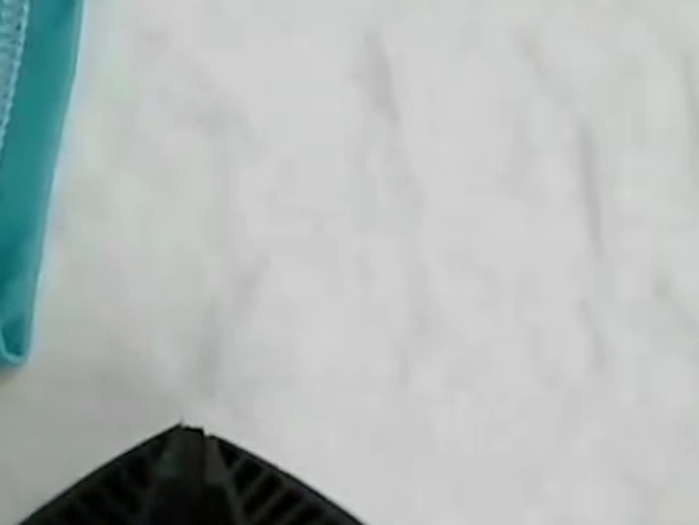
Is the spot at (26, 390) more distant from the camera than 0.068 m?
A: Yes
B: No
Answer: A
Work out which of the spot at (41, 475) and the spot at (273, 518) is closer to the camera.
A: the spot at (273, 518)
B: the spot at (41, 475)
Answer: A
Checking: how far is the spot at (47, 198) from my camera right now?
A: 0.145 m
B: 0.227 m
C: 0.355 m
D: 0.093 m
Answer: A
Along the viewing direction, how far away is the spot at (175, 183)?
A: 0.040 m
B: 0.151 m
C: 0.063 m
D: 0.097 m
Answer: B
